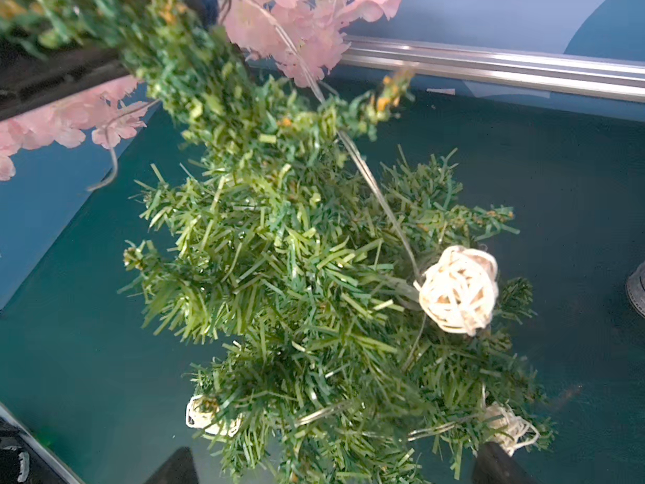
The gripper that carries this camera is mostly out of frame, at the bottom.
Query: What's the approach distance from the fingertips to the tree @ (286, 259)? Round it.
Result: 7 centimetres
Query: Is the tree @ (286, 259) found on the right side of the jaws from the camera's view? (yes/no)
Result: no
